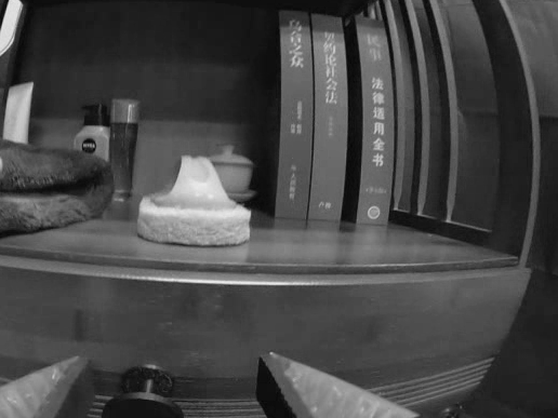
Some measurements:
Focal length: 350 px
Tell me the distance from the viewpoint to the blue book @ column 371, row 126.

36.0 cm

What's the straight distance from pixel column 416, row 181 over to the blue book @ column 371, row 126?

8.4 cm

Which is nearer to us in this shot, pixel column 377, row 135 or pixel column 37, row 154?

Pixel column 37, row 154

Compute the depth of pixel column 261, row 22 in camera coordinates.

49.0 cm

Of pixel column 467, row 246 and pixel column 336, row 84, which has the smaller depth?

Pixel column 467, row 246

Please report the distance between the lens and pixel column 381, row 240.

27.5 cm

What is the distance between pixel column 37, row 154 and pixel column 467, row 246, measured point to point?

34.6 cm

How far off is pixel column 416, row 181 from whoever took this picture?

37.1 cm

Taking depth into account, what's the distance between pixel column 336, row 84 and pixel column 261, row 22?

23.7 cm

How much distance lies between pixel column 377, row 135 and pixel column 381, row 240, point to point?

14.7 cm

